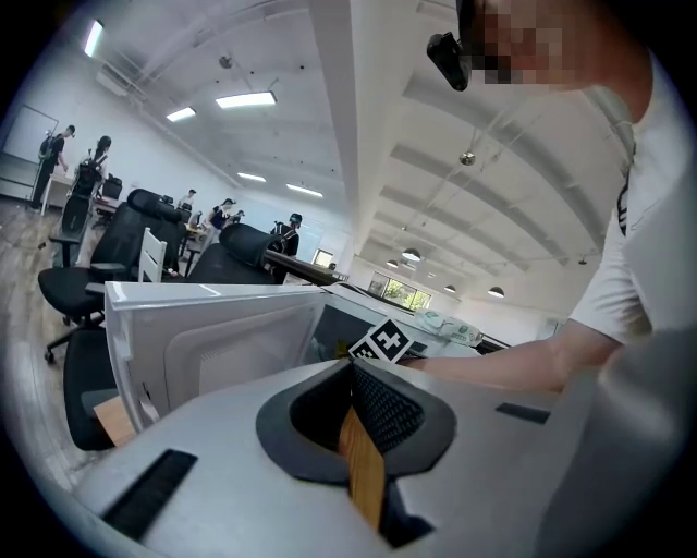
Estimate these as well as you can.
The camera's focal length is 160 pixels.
Check whether point [391, 150] lies at a greater depth than point [377, 249]. True or false?
False

How far is point [445, 348] located from point [406, 167] in m?
~3.89 meters

Find the distance between point [361, 129] and the camera. Use m.
Point [361, 129] sits about 1.10 meters away.

distance from camera to point [406, 167] in m?
I'd say 3.08 meters.

Q: distance between point [391, 150] and point [377, 249] in m?
It's about 3.54 meters.

Depth estimate for point [224, 374], please. Use m.
It's about 0.14 meters away.

